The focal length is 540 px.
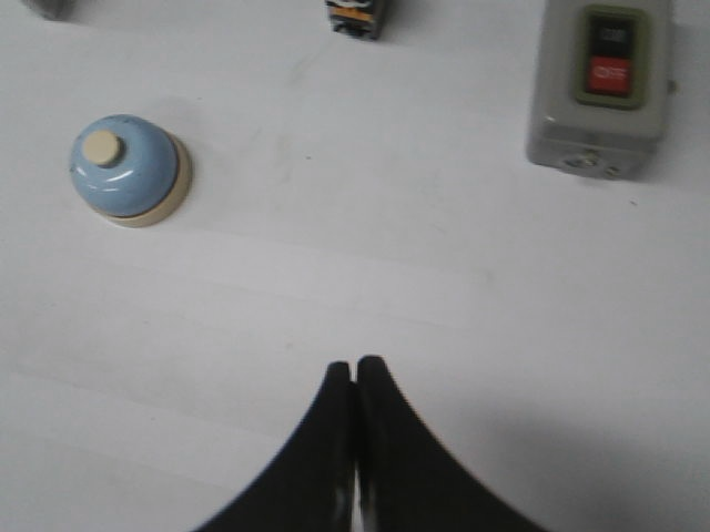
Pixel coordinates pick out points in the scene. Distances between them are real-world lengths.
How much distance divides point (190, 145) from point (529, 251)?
0.691ft

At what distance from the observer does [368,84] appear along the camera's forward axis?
337mm

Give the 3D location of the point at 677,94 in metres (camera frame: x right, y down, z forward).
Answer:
(0.190, -0.092, 0.321)

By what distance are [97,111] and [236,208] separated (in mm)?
114

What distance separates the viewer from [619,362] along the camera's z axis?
0.941 ft

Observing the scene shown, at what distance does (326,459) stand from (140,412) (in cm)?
25.6

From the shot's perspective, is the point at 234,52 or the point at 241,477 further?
the point at 234,52

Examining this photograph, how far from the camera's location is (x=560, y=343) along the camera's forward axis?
292mm

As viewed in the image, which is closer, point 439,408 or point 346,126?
point 439,408

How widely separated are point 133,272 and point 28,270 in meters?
0.06

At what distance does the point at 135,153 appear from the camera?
0.981ft

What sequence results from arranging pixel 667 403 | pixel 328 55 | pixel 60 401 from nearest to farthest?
pixel 667 403 → pixel 60 401 → pixel 328 55

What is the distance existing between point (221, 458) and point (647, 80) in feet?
0.95

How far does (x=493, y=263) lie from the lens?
1.001 feet

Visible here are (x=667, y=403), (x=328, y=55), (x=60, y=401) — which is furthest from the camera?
(x=328, y=55)

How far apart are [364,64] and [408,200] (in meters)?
0.09

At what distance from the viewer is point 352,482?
71 mm

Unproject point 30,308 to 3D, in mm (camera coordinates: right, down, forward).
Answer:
(-185, 32, 318)

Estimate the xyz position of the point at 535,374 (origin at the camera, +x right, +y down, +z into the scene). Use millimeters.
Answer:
(97, 64, 289)

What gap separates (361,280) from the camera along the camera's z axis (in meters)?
0.31

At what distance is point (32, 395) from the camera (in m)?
0.31

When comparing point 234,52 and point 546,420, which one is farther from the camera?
point 234,52

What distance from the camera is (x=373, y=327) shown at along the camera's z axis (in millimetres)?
301
